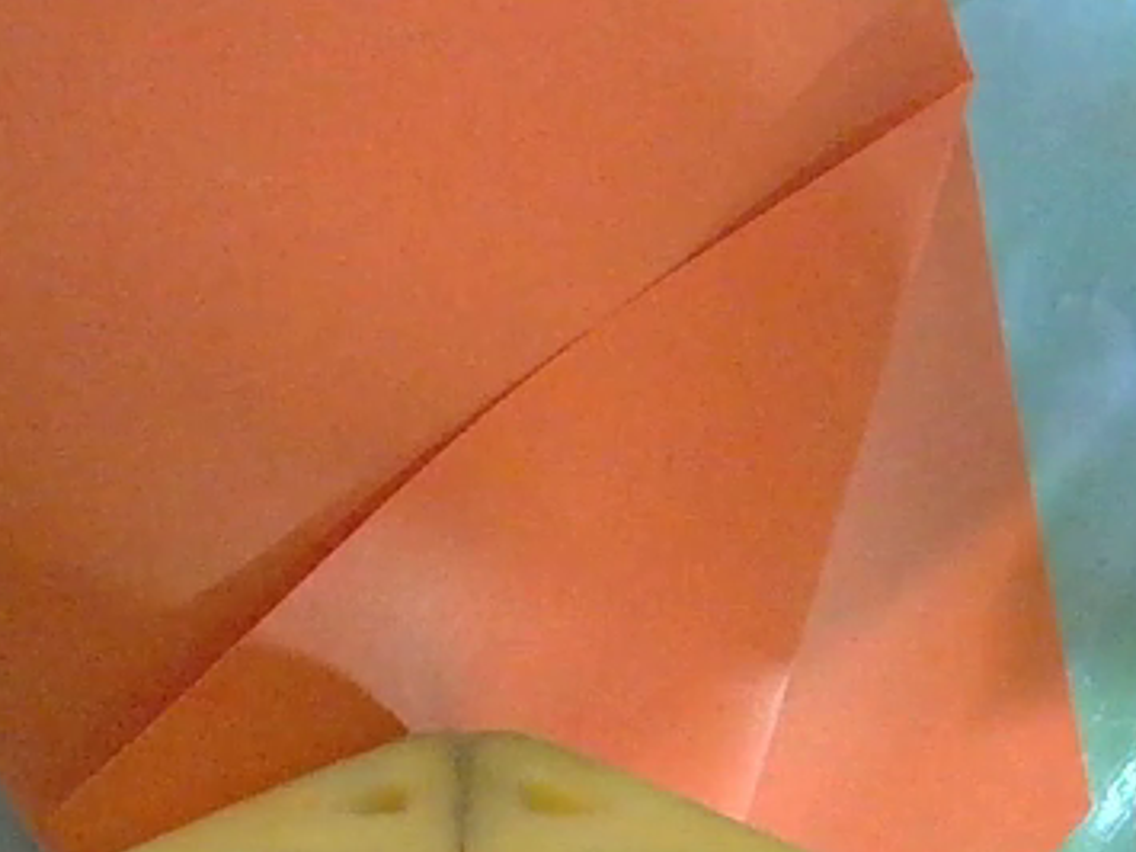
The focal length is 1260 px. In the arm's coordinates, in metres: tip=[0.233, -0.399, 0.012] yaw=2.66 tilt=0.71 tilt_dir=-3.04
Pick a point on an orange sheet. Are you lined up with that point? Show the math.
Orange sheet: at (273, 88)
Spot straight below the gripper: (462, 722)
Offset right in the picture ≈ -0.016 m
Offset up in the picture ≈ 0.047 m
Picture right, in the arm's axes = (cos(yaw), sin(yaw)) = (cos(2.66), sin(2.66)) = (-0.886, 0.463)
Picture up, in the arm's axes = (-sin(yaw), cos(yaw)) = (-0.463, -0.886)
Move = offset right × picture right + offset up × picture up = -0.016 × (-0.886, 0.463) + 0.047 × (-0.463, -0.886) = (-0.008, -0.049) m
New position = tip + move = (0.233, -0.399) + (-0.008, -0.049) = (0.225, -0.448) m
Length of the move = √((-0.008)² + (-0.049)²) = 0.050 m
Lined up (within 0.02 m)? 0.050 ≥ 0.02, so no
